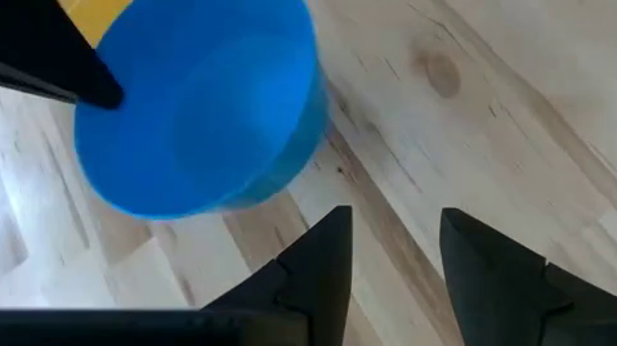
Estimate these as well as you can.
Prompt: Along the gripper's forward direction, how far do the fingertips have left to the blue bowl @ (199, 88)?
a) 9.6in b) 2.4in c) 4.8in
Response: c)

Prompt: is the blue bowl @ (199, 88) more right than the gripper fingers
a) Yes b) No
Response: b)

